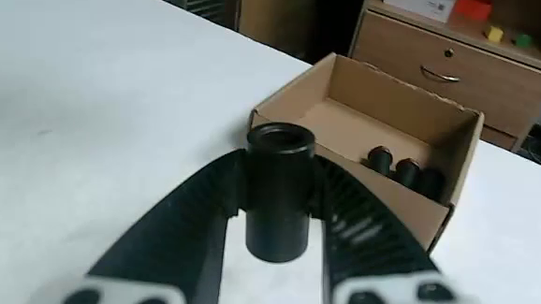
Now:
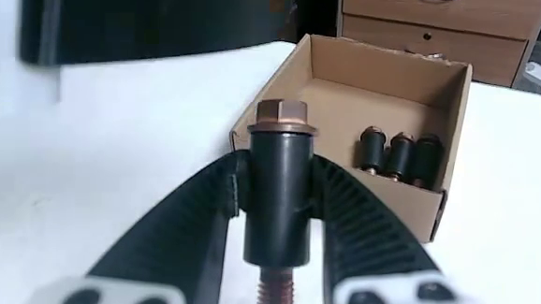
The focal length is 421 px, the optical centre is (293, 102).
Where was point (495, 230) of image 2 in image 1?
[486, 267]
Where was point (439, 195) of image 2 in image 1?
[445, 208]
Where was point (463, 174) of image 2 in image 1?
[460, 212]
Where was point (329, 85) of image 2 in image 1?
[343, 107]
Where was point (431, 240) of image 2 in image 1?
hidden
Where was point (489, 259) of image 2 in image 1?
[479, 291]
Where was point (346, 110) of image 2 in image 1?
[356, 132]
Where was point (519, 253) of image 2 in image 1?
[508, 292]
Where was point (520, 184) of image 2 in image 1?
[513, 234]
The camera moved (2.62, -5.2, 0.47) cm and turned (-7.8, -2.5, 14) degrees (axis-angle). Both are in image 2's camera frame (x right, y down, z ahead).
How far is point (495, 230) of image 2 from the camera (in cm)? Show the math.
Same point in image 1: (486, 267)
Lens distortion: small
With the camera's turn undone = (486, 267) rotated by (7.8, 2.5, -14) degrees = (528, 155)
Shift in y = 155 - 230 = -75 px
Pixels from centre = 155 - 102 = 53 px
Depth = (focal length · move down - pixels from centre · move ahead) / shift = (421 · (-5.2) - 53 · 0.47) / (-75) = (-2189.2 - 24.91) / (-75) = -2214.11 / (-75) = 29.5 cm
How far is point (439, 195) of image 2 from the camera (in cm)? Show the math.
Same point in image 1: (445, 208)
Lens distortion: small
With the camera's turn undone = (445, 208) rotated by (7.8, 2.5, -14) degrees = (477, 109)
Shift in y = 109 - 195 = -86 px
Pixels from centre = 109 - 102 = 7 px
Depth = (focal length · move down - pixels from centre · move ahead) / shift = (421 · (-5.2) - 7 · 0.47) / (-86) = (-2189.2 - 3.29) / (-86) = -2192.49 / (-86) = 25.5 cm
